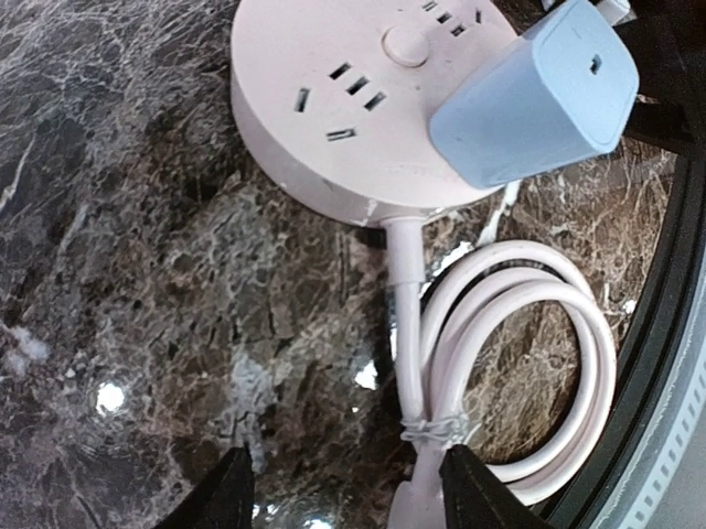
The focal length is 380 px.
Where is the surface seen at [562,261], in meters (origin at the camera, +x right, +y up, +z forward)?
(0.087, 0.002, 0.134)

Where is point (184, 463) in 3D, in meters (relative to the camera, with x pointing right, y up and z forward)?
(-0.050, -0.062, 0.101)

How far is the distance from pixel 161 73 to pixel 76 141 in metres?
0.037

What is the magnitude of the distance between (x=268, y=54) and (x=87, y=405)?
0.117m

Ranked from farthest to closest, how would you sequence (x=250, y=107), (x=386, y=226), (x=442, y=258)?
(x=442, y=258) > (x=386, y=226) > (x=250, y=107)

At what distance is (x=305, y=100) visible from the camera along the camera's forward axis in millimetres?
89

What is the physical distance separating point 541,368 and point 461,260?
0.189ft

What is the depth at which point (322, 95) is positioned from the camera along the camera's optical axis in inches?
3.53

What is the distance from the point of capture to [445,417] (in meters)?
0.101

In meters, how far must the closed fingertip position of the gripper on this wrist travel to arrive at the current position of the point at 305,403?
0.027

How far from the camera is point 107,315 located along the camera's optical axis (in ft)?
0.325

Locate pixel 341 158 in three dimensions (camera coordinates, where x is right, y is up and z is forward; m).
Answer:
(-0.001, 0.026, 0.090)

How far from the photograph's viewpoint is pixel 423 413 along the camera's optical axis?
0.106 meters

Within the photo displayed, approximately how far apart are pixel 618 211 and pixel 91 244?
0.731 feet

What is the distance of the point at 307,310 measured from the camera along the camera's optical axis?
4.49 inches

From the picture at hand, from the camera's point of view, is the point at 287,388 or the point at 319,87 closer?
the point at 319,87

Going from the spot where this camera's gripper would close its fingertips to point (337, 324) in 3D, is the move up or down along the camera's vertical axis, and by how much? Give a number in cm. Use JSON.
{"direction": "up", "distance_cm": 3.6}

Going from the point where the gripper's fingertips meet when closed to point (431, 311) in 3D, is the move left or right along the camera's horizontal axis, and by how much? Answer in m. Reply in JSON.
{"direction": "right", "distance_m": 0.026}

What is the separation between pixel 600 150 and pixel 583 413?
0.394ft

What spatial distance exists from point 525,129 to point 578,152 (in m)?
0.012

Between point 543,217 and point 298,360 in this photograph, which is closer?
point 298,360

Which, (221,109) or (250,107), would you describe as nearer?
(250,107)

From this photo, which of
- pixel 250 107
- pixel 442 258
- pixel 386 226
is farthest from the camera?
pixel 442 258

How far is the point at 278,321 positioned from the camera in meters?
0.112

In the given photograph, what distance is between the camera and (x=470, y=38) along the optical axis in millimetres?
103

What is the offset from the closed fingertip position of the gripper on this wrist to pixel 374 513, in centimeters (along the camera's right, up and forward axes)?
(0.8, -3.3, 2.1)

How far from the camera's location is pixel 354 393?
0.379 ft
